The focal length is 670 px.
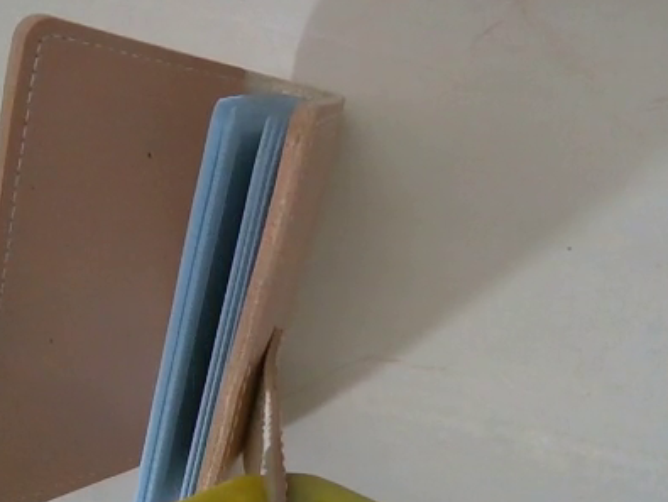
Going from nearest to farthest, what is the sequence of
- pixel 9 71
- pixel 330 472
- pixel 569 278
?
pixel 9 71, pixel 569 278, pixel 330 472

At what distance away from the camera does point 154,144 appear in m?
0.13

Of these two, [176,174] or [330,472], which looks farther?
[330,472]

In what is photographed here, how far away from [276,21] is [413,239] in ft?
0.20

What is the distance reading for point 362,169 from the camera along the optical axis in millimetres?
162

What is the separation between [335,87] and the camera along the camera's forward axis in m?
0.16

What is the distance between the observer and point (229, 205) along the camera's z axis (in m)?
0.11

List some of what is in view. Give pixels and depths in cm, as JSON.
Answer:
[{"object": "holder", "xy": [88, 274], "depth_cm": 12.9}]

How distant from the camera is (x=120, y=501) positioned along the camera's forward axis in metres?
0.20

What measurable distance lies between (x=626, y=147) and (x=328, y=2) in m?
0.07

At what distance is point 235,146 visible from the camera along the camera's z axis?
0.11 metres

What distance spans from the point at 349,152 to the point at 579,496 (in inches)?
3.95

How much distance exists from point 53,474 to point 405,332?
8.8 centimetres

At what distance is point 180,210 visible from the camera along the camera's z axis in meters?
0.14

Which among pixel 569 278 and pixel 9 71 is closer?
pixel 9 71

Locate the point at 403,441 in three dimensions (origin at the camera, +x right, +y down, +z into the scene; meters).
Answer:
(0.018, 0.049, 0.172)

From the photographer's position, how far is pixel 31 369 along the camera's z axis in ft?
0.41

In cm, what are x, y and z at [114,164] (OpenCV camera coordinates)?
(-4.3, -1.7, 12.6)
